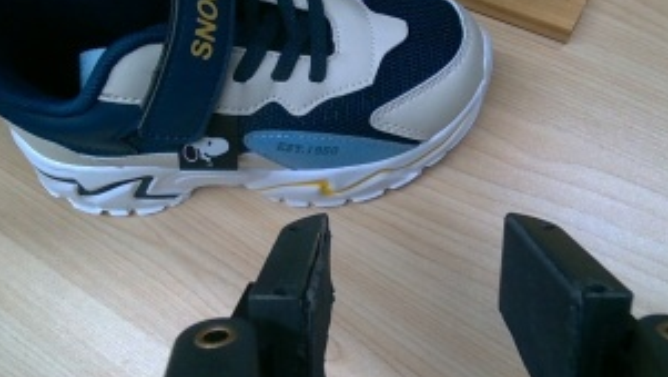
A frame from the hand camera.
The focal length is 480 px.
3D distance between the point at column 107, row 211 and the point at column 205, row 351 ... 20 centimetres
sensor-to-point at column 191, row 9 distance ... 17 centimetres
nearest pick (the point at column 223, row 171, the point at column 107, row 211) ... the point at column 223, row 171
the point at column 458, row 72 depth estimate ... 20 centimetres
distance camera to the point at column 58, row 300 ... 24 centimetres
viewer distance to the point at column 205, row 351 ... 7 centimetres
